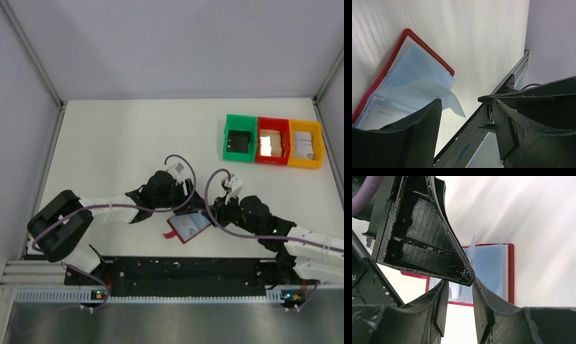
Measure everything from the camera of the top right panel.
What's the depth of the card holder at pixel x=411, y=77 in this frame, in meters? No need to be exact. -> 0.16 m
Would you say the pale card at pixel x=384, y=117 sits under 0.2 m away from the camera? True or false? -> true
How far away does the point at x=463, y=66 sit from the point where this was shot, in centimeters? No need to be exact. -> 25 cm
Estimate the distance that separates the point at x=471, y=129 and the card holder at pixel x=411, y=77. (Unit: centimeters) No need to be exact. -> 22 cm
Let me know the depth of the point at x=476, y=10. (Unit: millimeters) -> 241 mm
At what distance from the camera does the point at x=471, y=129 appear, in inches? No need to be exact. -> 13 in
